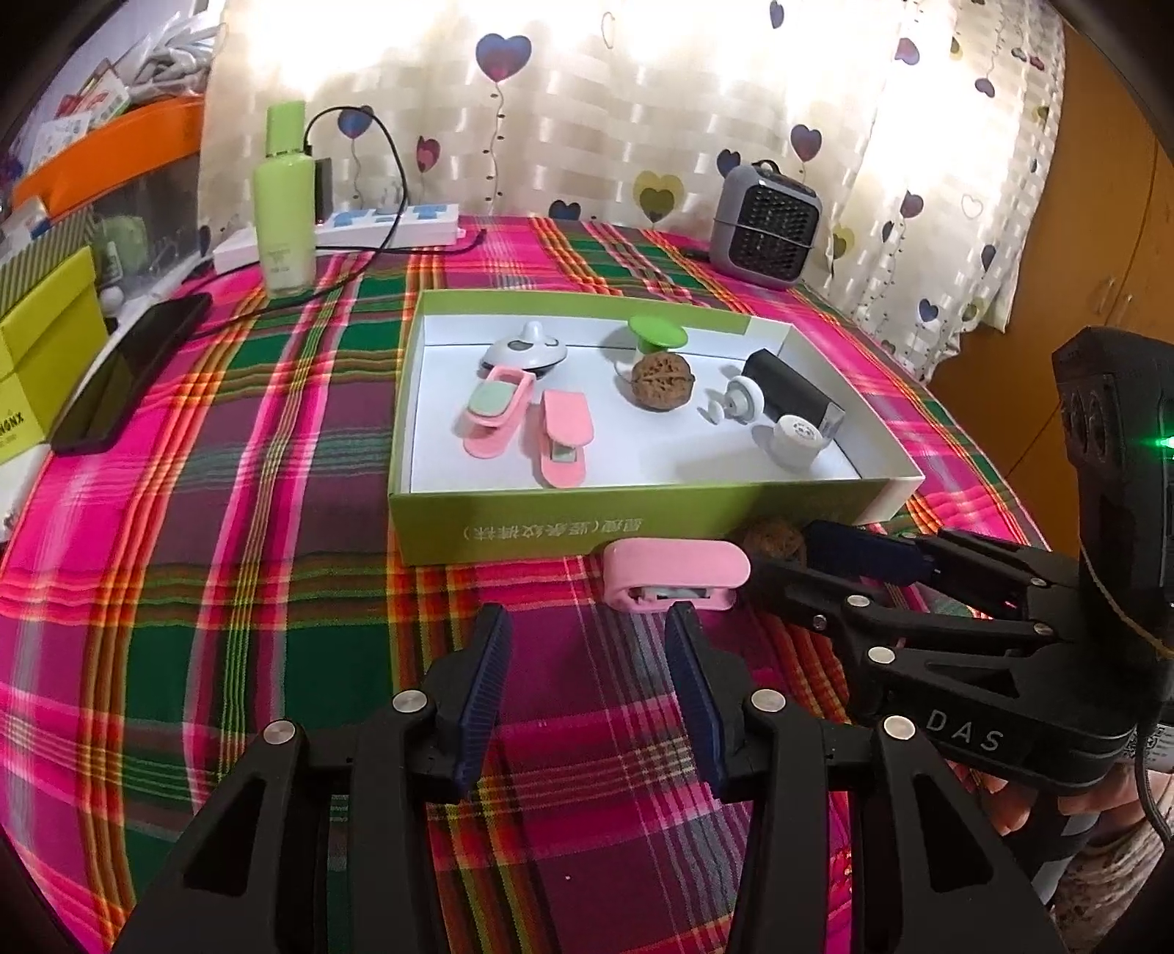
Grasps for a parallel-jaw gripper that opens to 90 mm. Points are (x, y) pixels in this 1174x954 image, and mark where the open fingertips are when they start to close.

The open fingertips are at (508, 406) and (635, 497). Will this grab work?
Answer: No

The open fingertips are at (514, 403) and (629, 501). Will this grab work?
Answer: No

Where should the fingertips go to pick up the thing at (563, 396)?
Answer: [[516, 462], [609, 461]]

